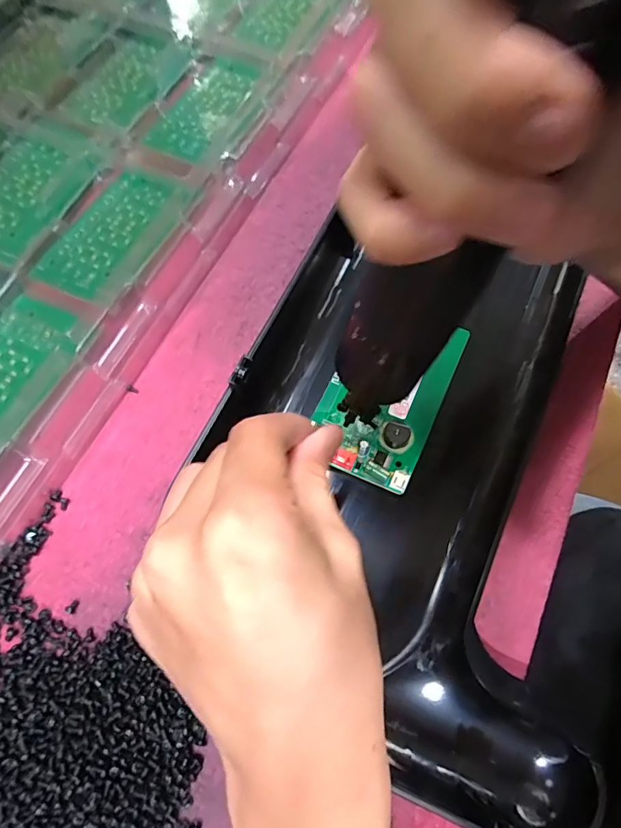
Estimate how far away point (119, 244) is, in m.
0.28
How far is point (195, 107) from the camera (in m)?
0.32
